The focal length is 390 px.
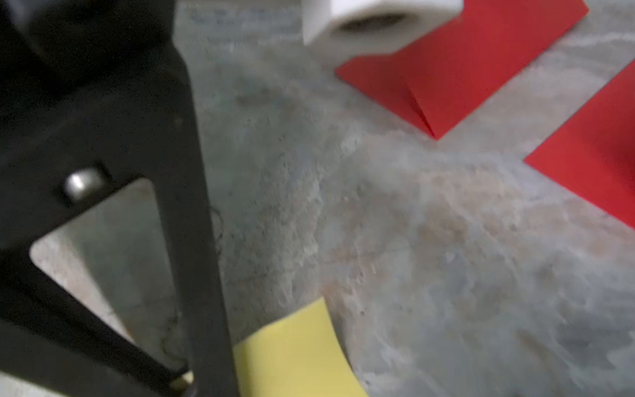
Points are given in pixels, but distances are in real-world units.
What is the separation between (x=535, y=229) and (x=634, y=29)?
0.139m

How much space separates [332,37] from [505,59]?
11.4 cm

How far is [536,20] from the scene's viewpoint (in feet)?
0.657

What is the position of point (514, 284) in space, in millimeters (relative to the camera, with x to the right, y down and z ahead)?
(58, 25, 126)

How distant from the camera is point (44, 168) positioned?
5.7 centimetres

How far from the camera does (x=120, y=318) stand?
0.364 ft

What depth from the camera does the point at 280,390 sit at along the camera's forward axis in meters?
0.098

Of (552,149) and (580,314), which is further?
(552,149)

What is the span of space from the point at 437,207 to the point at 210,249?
9.2 cm

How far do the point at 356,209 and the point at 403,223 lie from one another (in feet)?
0.053

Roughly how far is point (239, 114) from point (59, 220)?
0.119 metres

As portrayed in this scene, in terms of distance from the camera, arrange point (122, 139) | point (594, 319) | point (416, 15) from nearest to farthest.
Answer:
point (122, 139) < point (416, 15) < point (594, 319)

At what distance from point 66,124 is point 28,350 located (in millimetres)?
39

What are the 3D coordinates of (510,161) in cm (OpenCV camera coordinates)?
(7.0, -1.2, 15.9)

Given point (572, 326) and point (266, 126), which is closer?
point (572, 326)

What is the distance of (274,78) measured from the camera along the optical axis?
189 mm

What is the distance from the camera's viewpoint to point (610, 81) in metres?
0.189

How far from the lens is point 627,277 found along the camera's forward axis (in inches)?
5.11

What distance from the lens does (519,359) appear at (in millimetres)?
110

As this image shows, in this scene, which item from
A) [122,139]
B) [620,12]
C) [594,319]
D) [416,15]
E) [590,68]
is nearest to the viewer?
[122,139]

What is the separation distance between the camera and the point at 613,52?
0.206 meters

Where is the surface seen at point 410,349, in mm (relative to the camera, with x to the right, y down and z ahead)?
(25, 40, 111)

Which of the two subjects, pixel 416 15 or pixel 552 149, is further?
pixel 552 149
